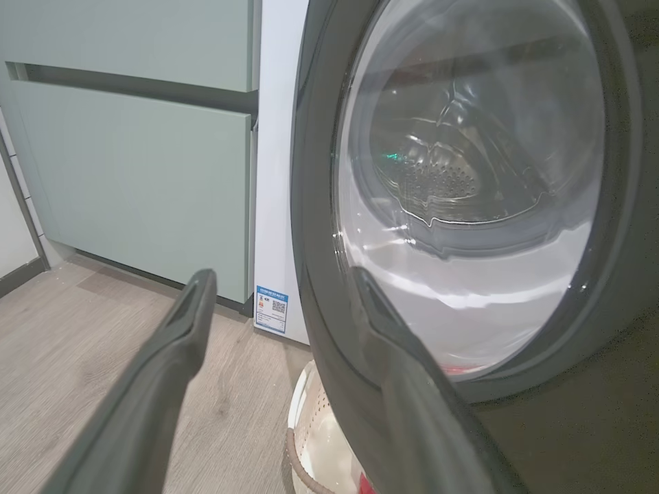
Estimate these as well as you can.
### So how far away from us is pixel column 222, row 161 in this picture? Answer in mm. Roughly is fine.
531

### What's the distance to pixel column 248, row 475 from the camera position? Answer in mm. Roughly is fine.
520

### I want to know how far pixel column 135, row 90 is from pixel column 161, row 64. Answer in mm. Roughly is fine.
91

### distance camera pixel column 10, row 236
Answer in mm. Roughly is fine.
715

